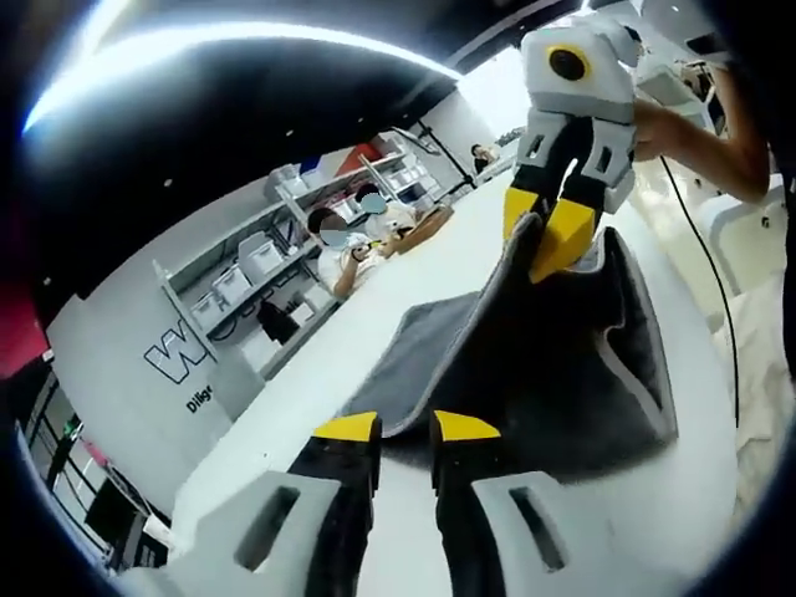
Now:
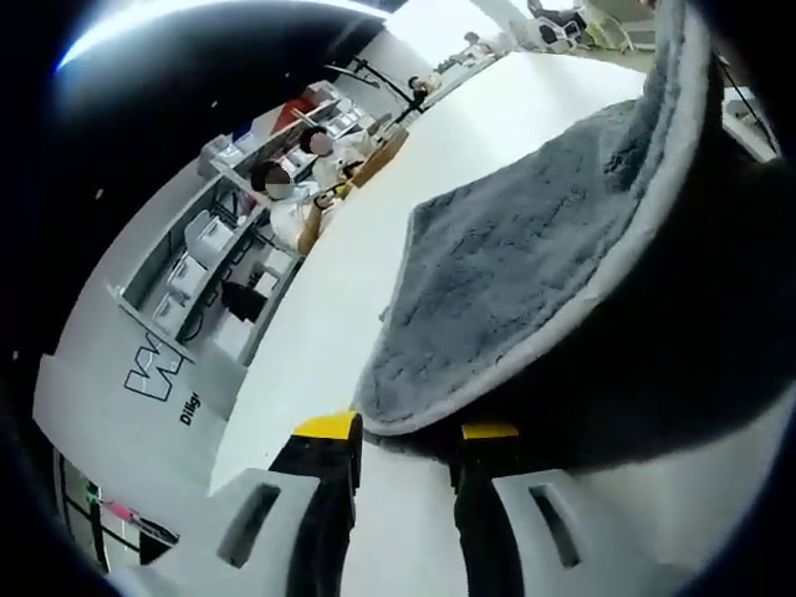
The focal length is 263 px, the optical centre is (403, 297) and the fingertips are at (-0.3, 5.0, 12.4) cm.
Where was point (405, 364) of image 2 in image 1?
[376, 398]
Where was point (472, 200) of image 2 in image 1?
[441, 314]
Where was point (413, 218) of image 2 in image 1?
[406, 315]
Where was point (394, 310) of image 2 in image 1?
[374, 370]
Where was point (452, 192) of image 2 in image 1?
[435, 302]
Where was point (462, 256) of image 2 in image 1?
[421, 346]
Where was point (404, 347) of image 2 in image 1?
[376, 389]
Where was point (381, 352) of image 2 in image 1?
[360, 391]
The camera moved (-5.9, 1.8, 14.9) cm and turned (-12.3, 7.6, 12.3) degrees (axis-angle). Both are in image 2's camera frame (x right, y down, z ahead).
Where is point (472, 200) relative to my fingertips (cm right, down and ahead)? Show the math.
In image 1: (441, 314)
Lens distortion: small
Without the rotation = (441, 314) rotated by (12.3, -7.6, -12.3) degrees = (403, 253)
Shift in x = 403 - 472 = -69 px
Pixels from centre = 403 - 403 = 0 px
Depth = (focal length * move right - pixels from centre * move ahead) / shift = (263 * (-5.9) - 0 * 14.9) / (-69) = (-1551.7 - 0) / (-69) = -1551.7 / (-69) = 22.5 cm
Right of the camera ≈ 6.4 cm
Down from the camera ≈ -8.9 cm
Offset = (right, down, depth) - fingertips = (6.4, -8.9, 22.5) - (-0.3, 5.0, 12.4) = (6.7, -13.9, 10.1) cm
Between the fingers? no
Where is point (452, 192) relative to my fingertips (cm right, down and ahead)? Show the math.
In image 1: (435, 302)
Lens distortion: small
Without the rotation = (435, 302) rotated by (12.3, -7.6, -12.3) degrees = (395, 242)
Shift in x = 395 - 452 = -57 px
Pixels from centre = 395 - 403 = -8 px
Depth = (focal length * move right - pixels from centre * move ahead) / shift = (263 * (-5.9) - (-8) * 14.9) / (-57) = (-1551.7 - (-119.2)) / (-57) = -1432.5 / (-57) = 25.1 cm
Right of the camera ≈ 5.0 cm
Down from the camera ≈ -10.8 cm
Offset = (right, down, depth) - fingertips = (5.0, -10.8, 25.1) - (-0.3, 5.0, 12.4) = (5.3, -15.8, 12.7) cm
Between the fingers? no
